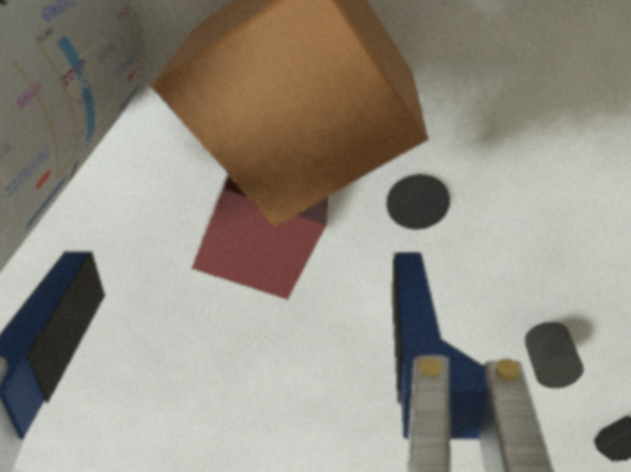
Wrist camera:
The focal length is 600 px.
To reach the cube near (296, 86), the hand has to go right.
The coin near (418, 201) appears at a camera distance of 0.21 metres.
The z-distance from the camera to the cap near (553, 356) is 0.23 metres.
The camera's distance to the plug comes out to 0.27 metres.
